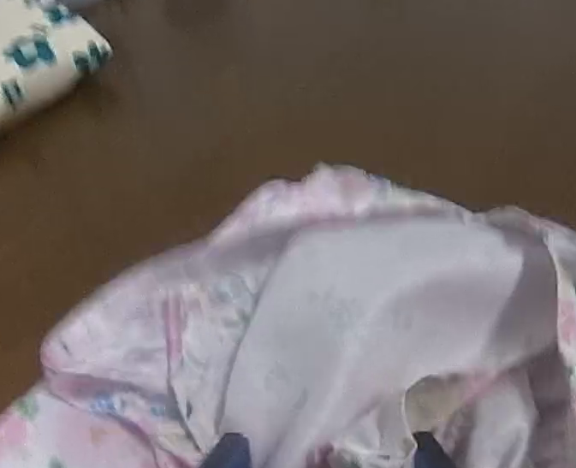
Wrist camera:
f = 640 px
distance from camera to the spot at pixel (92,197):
29.1 centimeters
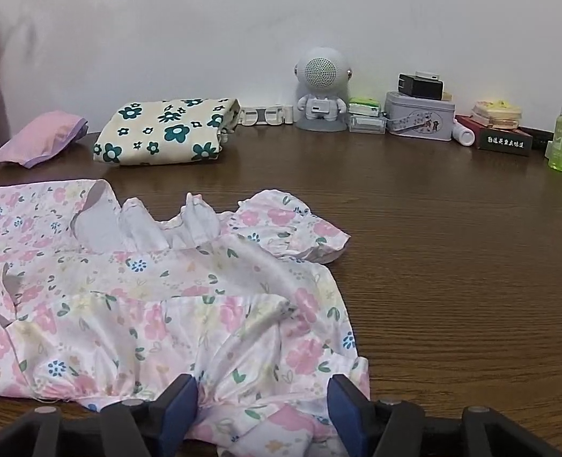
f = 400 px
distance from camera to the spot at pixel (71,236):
28.6 centimeters
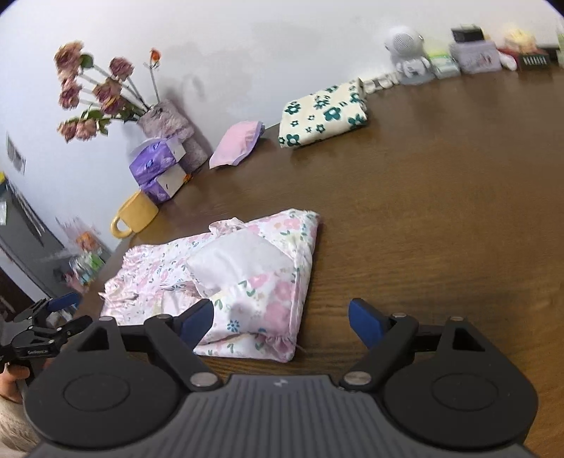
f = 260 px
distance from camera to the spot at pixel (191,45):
55.5 centimeters
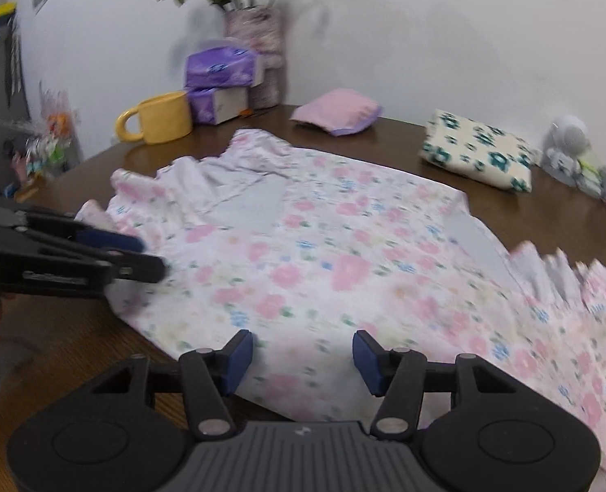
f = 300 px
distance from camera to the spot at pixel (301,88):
66.6 centimeters
